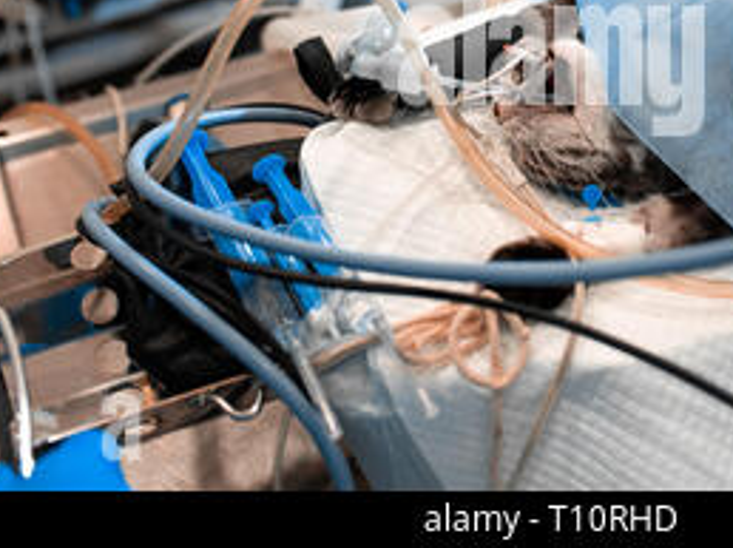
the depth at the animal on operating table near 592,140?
Close to 32.4 inches.
